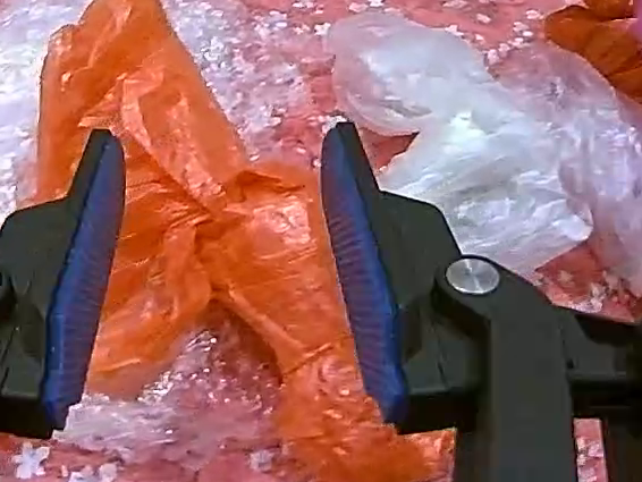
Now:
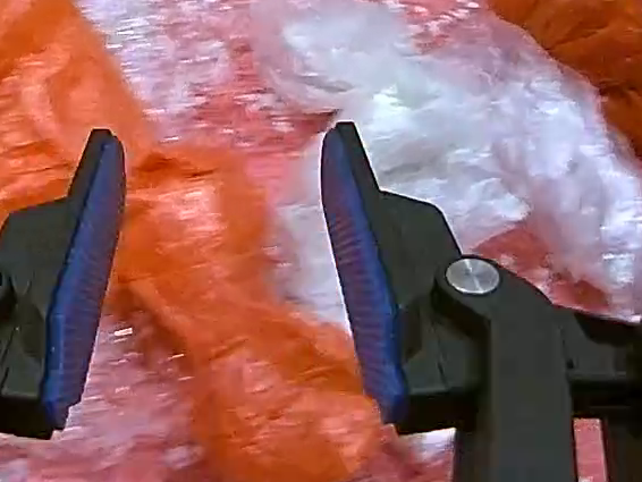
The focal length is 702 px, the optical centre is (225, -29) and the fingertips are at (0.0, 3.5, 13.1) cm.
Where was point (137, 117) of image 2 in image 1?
[227, 135]
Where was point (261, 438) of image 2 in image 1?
[348, 440]
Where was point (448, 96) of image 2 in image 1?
[516, 123]
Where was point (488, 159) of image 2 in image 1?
[555, 182]
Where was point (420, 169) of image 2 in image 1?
[490, 190]
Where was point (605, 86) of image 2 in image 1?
out of view
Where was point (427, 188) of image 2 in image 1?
[498, 208]
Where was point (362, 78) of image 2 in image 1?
[438, 103]
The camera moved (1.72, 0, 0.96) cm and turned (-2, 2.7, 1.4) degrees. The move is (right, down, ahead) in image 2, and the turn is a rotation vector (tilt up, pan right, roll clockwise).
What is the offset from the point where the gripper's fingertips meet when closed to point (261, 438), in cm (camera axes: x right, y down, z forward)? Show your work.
Match in image 1: (348, 440)
Lens distortion: too large to triangulate
Estimated depth ≈ 13.3 cm
Right of the camera ≈ 0.8 cm
Down from the camera ≈ 10.6 cm
From the fingertips = (right, down, depth) - fingertips = (0.8, 10.6, 13.3) - (0.0, 3.5, 13.1) = (0.8, 7.1, 0.2) cm
Is that point where the fingertips would close? no
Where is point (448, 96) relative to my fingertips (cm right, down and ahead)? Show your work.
Match in image 1: (516, 123)
Lens distortion: too large to triangulate
Estimated depth ≈ 21.6 cm
Right of the camera ≈ 7.2 cm
Down from the camera ≈ 4.1 cm
From the fingertips = (right, down, depth) - fingertips = (7.2, 4.1, 21.6) - (0.0, 3.5, 13.1) = (7.2, 0.6, 8.5) cm
Is that point where the fingertips would close? no
